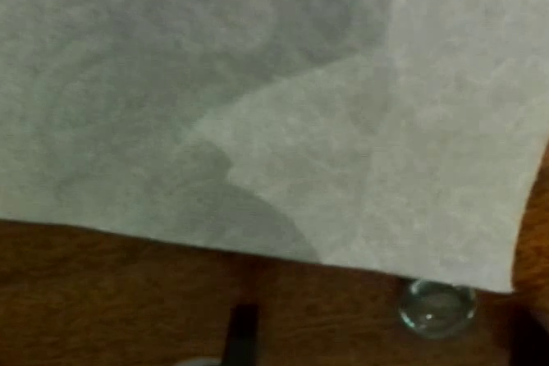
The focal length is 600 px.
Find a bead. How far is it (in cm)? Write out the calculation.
Pixel: (436, 310)
Endpoints: (398, 304), (474, 317)
Span in pixels = √((474 − 398)² + (317 − 304)²) = 77 px
True span ≈ 2.1 cm
Distance = focal length × true span / span in pixels = 600 × 2.1 / 77 = 16.4 cm
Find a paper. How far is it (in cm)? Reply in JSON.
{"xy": [153, 107], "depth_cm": 14.3}
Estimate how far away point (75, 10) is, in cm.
13.4
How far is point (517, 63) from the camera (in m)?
0.134
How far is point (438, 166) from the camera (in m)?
0.145
